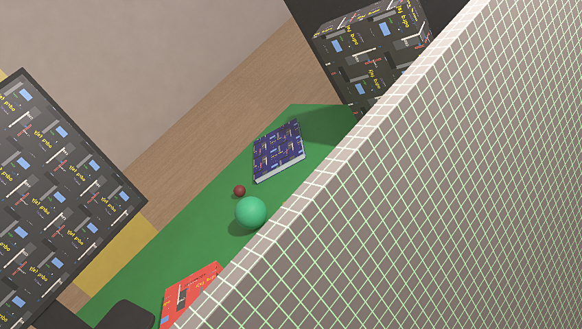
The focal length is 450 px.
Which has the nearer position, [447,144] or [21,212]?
[447,144]

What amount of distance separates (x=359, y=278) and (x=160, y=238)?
925 mm

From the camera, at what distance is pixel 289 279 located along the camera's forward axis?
0.818 feet

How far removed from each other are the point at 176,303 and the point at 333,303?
63.9 cm

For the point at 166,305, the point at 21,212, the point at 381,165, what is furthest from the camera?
the point at 166,305

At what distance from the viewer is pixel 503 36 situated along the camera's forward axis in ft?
1.121

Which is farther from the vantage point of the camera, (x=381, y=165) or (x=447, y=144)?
(x=447, y=144)

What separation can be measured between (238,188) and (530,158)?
0.743 m

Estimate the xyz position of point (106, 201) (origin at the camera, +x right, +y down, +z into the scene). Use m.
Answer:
(-0.358, 0.071, 0.880)

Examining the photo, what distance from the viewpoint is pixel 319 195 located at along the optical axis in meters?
0.255

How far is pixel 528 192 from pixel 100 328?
0.866 metres

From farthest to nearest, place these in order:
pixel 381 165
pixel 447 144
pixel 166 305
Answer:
1. pixel 166 305
2. pixel 447 144
3. pixel 381 165

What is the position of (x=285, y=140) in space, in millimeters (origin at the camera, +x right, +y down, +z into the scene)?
(-13, -59, 1135)

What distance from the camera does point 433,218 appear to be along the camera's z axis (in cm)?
31.8

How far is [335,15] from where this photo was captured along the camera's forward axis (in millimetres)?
1198

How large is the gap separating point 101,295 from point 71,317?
8.50 inches

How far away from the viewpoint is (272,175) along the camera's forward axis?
1.065 m

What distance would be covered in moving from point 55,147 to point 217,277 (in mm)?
697

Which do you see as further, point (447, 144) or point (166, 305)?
point (166, 305)

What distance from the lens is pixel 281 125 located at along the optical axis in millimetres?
1264

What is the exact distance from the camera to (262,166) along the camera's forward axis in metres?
1.097

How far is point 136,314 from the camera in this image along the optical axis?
0.904 m

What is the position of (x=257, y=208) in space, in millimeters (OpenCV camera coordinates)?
(-67, 86, 896)
